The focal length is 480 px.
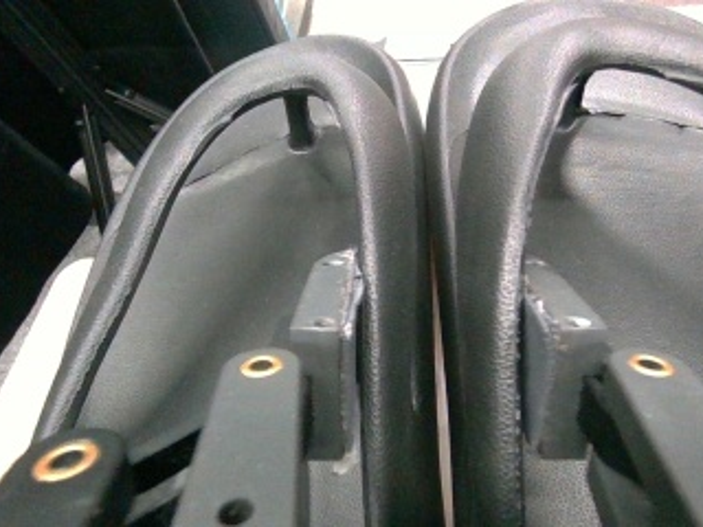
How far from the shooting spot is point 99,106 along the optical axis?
115.9 centimetres

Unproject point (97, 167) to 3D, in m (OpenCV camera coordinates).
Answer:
(-0.616, -0.234, 1.211)

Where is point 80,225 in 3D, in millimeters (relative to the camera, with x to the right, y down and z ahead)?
(-650, -93, 1197)

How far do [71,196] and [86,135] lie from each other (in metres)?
0.154

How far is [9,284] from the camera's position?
1.063 m

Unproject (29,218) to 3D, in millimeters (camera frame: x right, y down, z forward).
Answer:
(-695, -98, 1086)

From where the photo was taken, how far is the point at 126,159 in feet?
4.401

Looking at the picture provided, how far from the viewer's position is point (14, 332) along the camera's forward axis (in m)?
1.083

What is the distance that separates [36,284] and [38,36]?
522 mm

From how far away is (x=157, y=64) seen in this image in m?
1.075

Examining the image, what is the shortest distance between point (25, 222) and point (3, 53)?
1.131ft

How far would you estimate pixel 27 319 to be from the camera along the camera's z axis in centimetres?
110.4

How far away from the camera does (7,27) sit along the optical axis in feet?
3.248

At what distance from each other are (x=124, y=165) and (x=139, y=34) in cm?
43.8

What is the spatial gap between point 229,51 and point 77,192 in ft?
1.688

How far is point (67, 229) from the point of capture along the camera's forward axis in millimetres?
1166

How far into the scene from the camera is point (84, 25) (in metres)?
1.029
